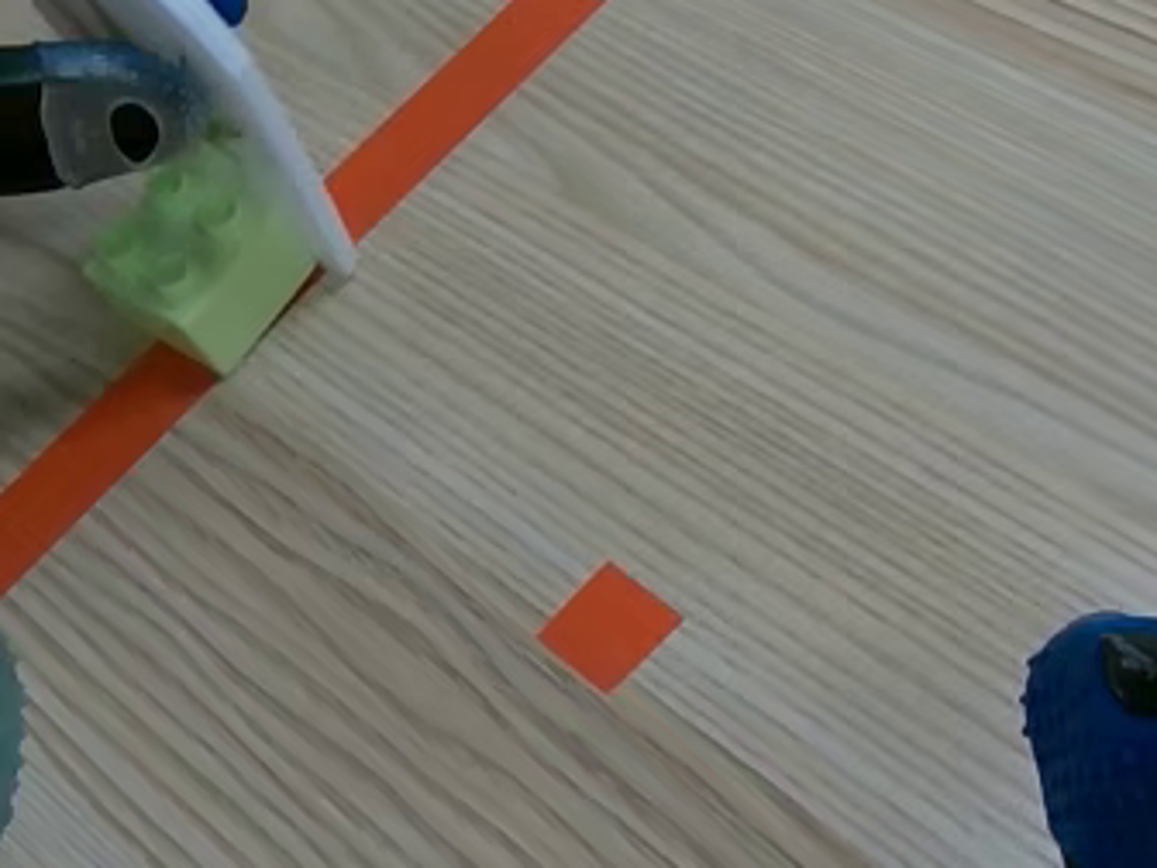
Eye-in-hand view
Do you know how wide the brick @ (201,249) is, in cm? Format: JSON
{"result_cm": 3.5}
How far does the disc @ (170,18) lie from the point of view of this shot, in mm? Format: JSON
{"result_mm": 231}
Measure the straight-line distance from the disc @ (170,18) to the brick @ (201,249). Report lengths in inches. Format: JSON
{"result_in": 1.9}
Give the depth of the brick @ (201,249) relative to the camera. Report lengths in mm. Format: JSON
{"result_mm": 269}
